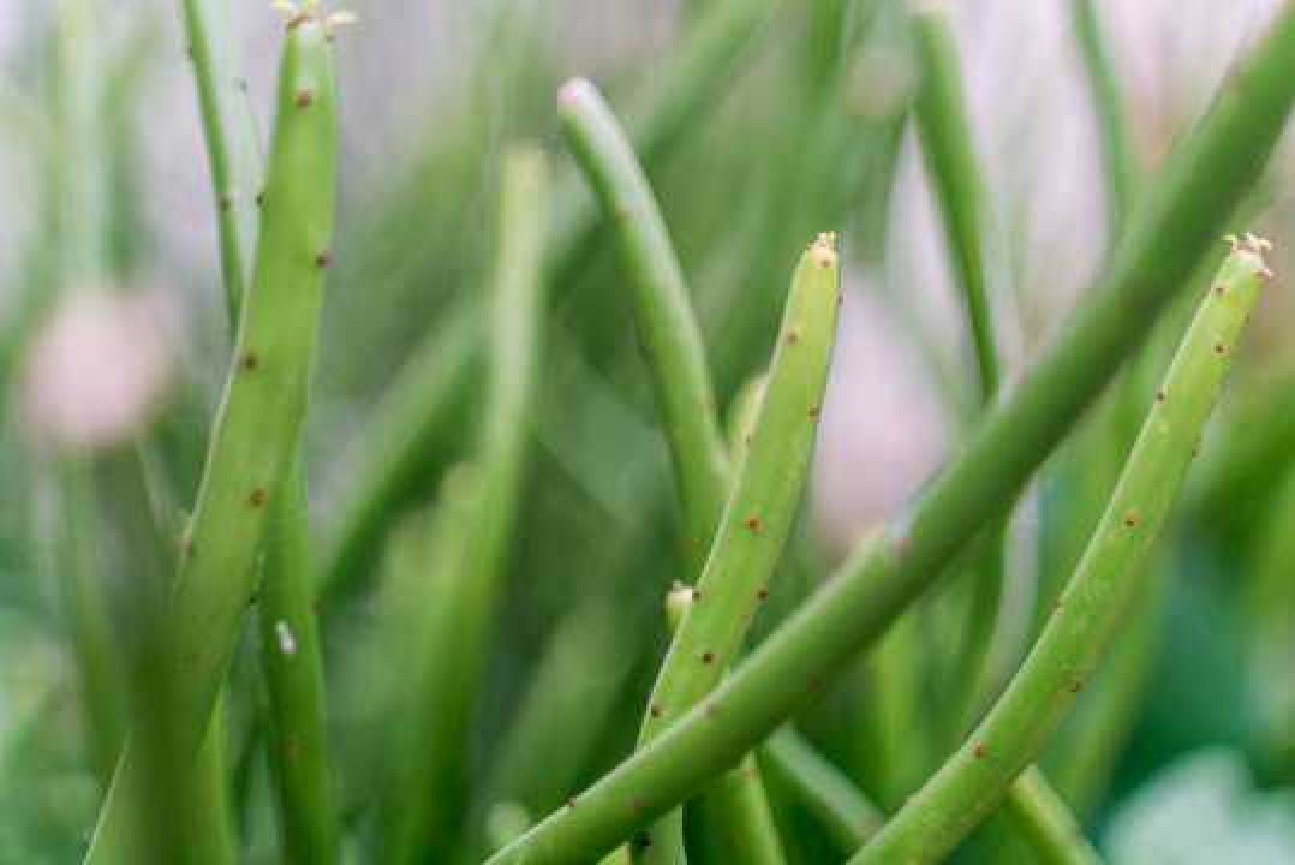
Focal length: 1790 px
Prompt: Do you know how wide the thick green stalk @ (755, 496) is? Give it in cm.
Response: 0.8 cm

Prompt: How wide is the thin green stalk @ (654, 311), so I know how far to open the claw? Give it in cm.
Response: 0.9 cm

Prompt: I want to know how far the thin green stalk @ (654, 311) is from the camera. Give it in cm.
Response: 29.6 cm

